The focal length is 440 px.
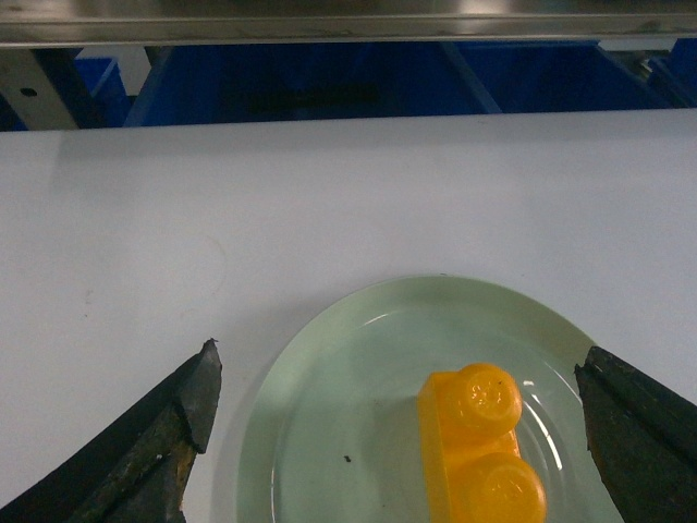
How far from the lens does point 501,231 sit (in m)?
0.276

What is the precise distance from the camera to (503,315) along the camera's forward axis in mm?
225

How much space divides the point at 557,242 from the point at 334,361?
0.161 m

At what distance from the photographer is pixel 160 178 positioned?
285mm

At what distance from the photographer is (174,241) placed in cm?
25.5

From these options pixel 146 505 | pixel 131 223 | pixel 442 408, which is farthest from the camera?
pixel 131 223

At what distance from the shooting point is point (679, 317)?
248mm

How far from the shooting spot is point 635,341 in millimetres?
237

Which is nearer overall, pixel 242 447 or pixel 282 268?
pixel 242 447

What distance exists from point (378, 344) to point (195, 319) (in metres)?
0.095

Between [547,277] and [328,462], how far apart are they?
0.162 metres

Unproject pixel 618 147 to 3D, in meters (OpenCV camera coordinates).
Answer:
(0.197, -0.095, 0.332)

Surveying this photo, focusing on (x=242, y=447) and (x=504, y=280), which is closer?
(x=242, y=447)

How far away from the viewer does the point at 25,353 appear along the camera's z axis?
21.2 centimetres

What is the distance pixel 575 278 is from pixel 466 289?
78mm

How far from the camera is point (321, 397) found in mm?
202

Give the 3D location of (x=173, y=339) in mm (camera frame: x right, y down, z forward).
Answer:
(-92, 34, 220)

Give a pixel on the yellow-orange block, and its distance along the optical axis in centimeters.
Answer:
(480,447), 15.3 centimeters
